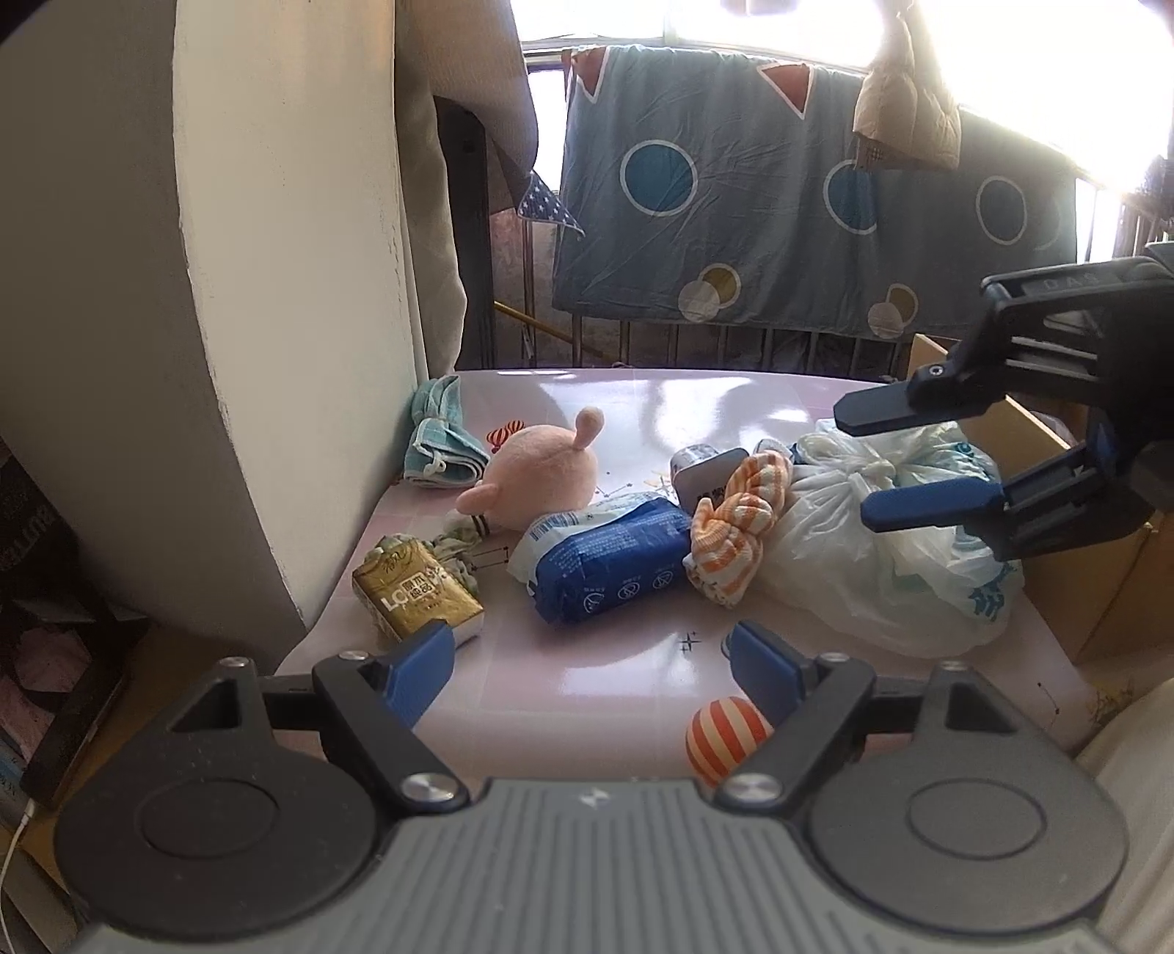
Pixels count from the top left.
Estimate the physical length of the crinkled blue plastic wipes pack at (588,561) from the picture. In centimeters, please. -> Best guess, 11.6 cm.
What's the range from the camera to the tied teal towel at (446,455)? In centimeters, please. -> I'd say 46.1 cm.
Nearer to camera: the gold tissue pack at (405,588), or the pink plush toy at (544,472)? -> The gold tissue pack is closer to the camera.
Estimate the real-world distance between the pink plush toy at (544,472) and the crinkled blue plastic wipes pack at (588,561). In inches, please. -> I get 3.2 in.
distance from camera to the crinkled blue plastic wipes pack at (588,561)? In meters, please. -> About 0.327 m from the camera.
